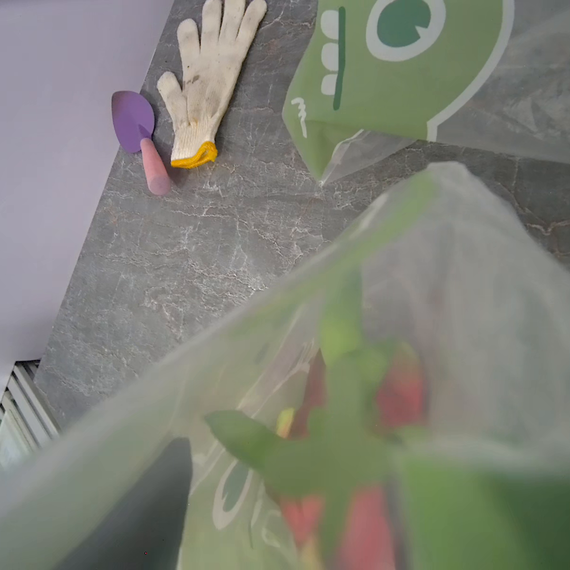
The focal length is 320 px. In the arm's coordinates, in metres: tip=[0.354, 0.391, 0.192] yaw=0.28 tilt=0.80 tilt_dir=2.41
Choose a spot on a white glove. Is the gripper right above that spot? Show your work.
White glove: pixel (215, 56)
Where the gripper would land: (395, 387)
Offset right in the image ≈ -0.189 m
Offset up in the image ≈ 0.354 m
Image right, in the arm's axes = (cos(yaw), sin(yaw)) = (cos(0.28), sin(0.28)) = (0.961, 0.276)
Image up, in the arm's axes = (-sin(yaw), cos(yaw)) = (-0.276, 0.961)
Move = offset right × image right + offset up × image up = -0.189 × (0.961, 0.276) + 0.354 × (-0.276, 0.961) = (-0.279, 0.288) m
Target = tip + move = (0.354, 0.391) + (-0.279, 0.288) = (0.075, 0.679) m
Length of the move = √((-0.279)² + 0.288²) = 0.401 m
Lined up (within 0.02 m)? 0.401 ≥ 0.02, so no
